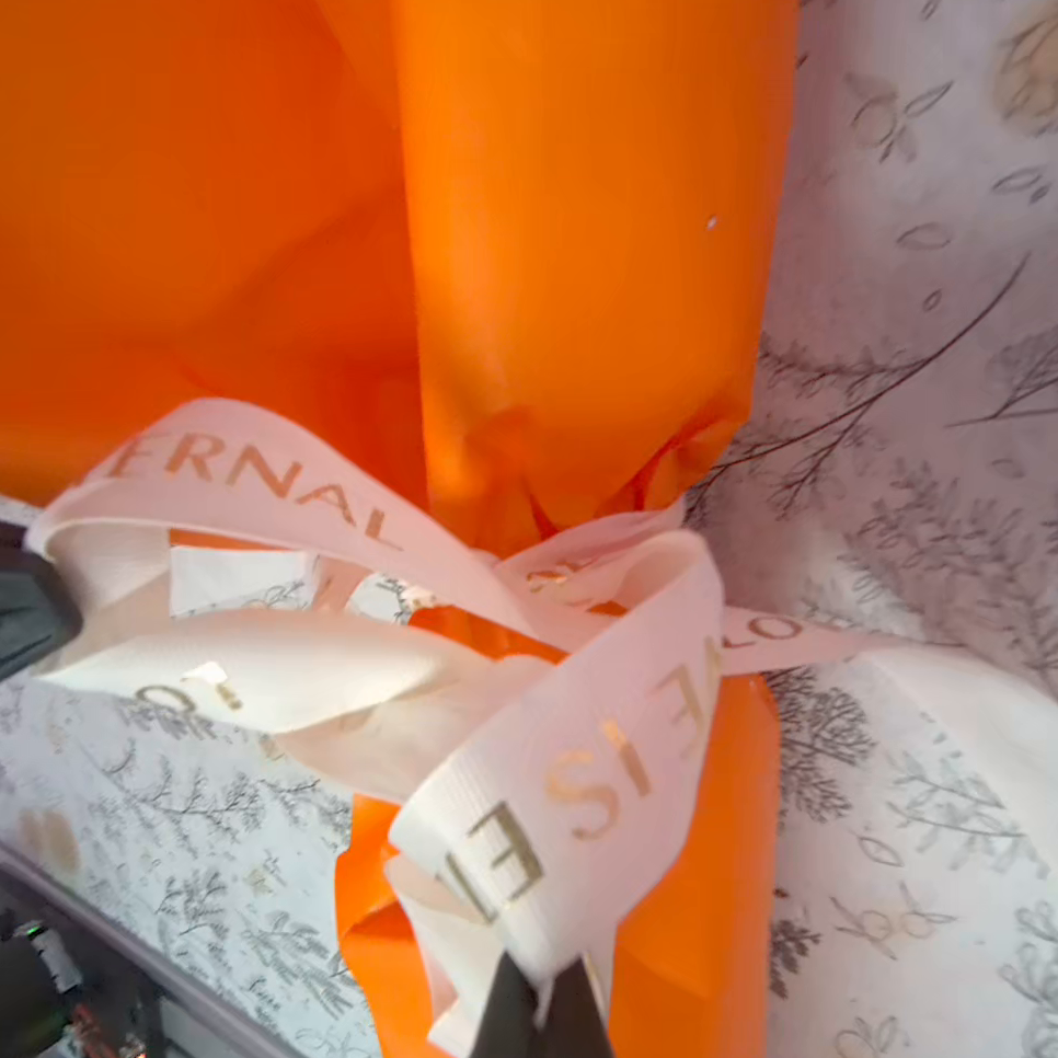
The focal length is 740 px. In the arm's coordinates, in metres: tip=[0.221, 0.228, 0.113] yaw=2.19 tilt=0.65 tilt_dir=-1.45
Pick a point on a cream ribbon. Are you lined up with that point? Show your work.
Cream ribbon: at (538, 766)
Going straight down, the gripper lands at: (663, 852)
Offset right in the picture ≈ 0.001 m
Offset up in the picture ≈ 0.029 m
Picture right, in the arm's axes = (cos(yaw), sin(yaw)) = (cos(2.19), sin(2.19)) = (-0.580, 0.814)
Picture up, in the arm's axes = (-sin(yaw), cos(yaw)) = (-0.814, -0.580)
Move = offset right · picture right + offset up · picture up = 0.001 · (-0.580, 0.814) + 0.029 · (-0.814, -0.580) = (-0.024, -0.016) m
Goal = tip + move = (0.221, 0.228) + (-0.024, -0.016) = (0.197, 0.212) m
Distance to move = √((-0.024)² + (-0.016)²) = 0.029 m
Lined up (within 0.02 m)? 0.029 ≥ 0.02, so no
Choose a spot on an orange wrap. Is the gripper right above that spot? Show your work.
Orange wrap: at (48, 186)
Going straight down, the gripper lands at: (663, 852)
Offset right in the picture ≈ -0.094 m
Offset up in the picture ≈ 0.105 m
Picture right, in the arm's axes = (cos(yaw), sin(yaw)) = (cos(2.19), sin(2.19)) = (-0.580, 0.814)
Picture up, in the arm's axes = (-sin(yaw), cos(yaw)) = (-0.814, -0.580)
Move = offset right · picture right + offset up · picture up = -0.094 · (-0.580, 0.814) + 0.105 · (-0.814, -0.580) = (-0.031, -0.137) m
Goal = tip + move = (0.221, 0.228) + (-0.031, -0.137) = (0.190, 0.091) m
Distance to move = √((-0.031)² + (-0.137)²) = 0.140 m
Lined up (within 0.02 m)? 0.140 ≥ 0.02, so no
